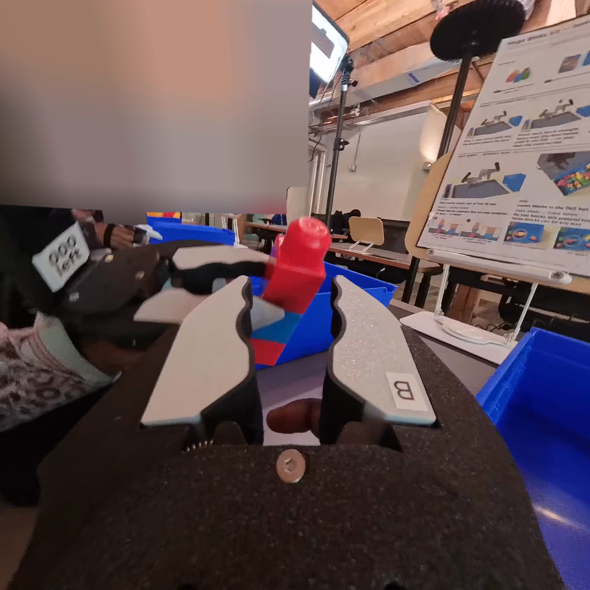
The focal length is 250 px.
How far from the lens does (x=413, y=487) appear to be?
1.86 inches

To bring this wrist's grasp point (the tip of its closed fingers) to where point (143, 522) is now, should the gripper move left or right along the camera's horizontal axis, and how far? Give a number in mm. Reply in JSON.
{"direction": "left", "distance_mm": 24}

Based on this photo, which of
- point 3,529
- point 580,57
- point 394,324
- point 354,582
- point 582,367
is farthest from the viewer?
point 580,57

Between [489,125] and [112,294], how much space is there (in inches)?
26.78

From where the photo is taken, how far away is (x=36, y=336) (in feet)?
0.561

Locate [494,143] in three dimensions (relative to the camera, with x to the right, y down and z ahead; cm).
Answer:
(38.0, -29.0, 47.2)

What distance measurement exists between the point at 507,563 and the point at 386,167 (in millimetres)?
5822

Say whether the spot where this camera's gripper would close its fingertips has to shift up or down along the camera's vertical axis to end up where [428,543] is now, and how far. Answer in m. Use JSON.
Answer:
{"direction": "down", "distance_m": 0.050}

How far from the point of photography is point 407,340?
0.086 m

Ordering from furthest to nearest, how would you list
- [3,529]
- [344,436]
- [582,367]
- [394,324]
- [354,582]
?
[582,367] → [3,529] → [394,324] → [344,436] → [354,582]

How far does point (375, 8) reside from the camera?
287.4 cm

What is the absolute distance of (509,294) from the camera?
1.502 metres

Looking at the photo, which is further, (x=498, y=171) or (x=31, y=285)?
(x=498, y=171)

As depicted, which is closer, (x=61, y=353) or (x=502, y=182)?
(x=61, y=353)

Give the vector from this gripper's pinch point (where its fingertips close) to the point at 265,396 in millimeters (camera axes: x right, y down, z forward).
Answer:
(-32, 123, 134)

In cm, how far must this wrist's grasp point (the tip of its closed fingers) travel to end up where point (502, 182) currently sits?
52.7

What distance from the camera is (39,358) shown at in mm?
170

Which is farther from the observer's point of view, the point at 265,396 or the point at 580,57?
the point at 580,57

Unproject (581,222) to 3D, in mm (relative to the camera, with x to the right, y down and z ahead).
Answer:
(437, -111, 377)

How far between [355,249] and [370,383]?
2.228 m

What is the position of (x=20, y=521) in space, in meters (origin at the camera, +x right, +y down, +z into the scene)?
(-0.166, 0.137, 0.150)

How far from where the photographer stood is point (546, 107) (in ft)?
1.406

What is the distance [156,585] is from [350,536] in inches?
1.19

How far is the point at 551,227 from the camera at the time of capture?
1.312ft

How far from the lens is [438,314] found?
0.581m

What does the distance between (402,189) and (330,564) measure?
5576mm

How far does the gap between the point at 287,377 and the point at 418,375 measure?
0.259 meters
